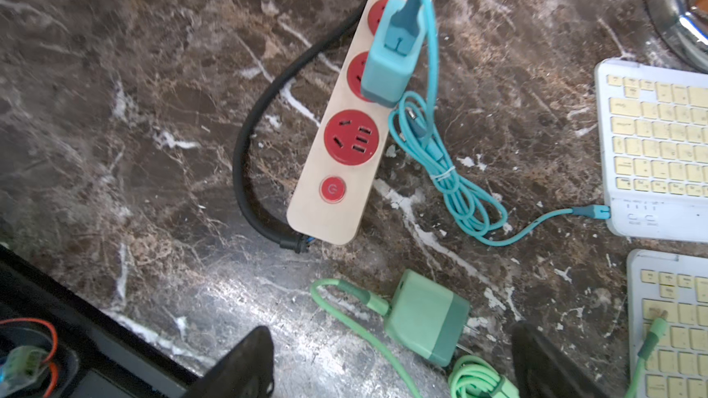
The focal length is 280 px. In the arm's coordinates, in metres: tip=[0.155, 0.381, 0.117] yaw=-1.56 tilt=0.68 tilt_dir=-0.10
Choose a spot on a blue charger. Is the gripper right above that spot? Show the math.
Blue charger: at (389, 63)
Going straight down, the gripper lands at: (380, 288)
Offset right in the image ≈ 0.000 m
Offset up in the image ≈ 0.117 m
Image right, in the arm's axes = (cos(yaw), sin(yaw)) = (cos(-1.56), sin(-1.56)) = (0.011, -1.000)
Image up, in the arm's axes = (-sin(yaw), cos(yaw)) = (1.000, 0.011)
Move = offset right × image right + offset up × image up = 0.000 × (0.011, -1.000) + 0.117 × (1.000, 0.011) = (0.117, 0.001) m
New position = tip + move = (0.155, 0.381) + (0.117, 0.001) = (0.272, 0.382) m
Length of the move = √(0.117² + 0.001²) = 0.117 m
Lined up (within 0.02 m)? 0.117 ≥ 0.02, so no
